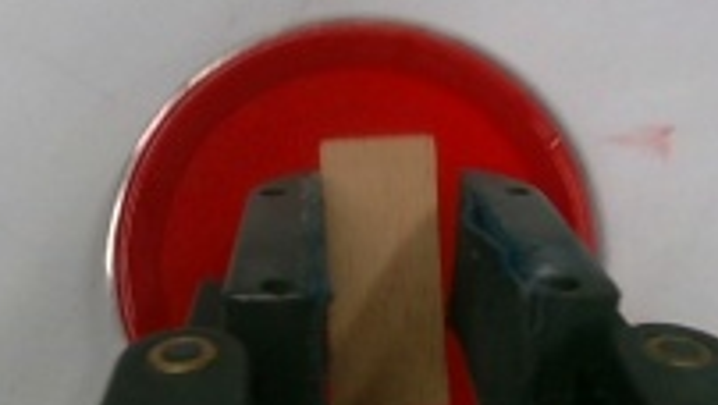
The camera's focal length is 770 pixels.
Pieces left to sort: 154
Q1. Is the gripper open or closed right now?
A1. It is partly open, with its jaws apart on either side of a wooden block.

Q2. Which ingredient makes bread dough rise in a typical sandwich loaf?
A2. Yeast

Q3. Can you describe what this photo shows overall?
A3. Two dark gripper jaws reach in from the bottom of the view, with a tan wooden block between them. Behind them is a round red dish or lid with a shiny rim on a pale surface. There is a faint red mark on the surface to the right.

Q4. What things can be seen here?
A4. Gripper jaws, wooden block, round red dish or lid, pale surface, red mark

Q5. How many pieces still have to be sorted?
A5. There are 154 pieces left to sort.

Q6. Give me the depth of the small tan wooden stamp block @ (382, 271). Round it.
A6. 0.09 m

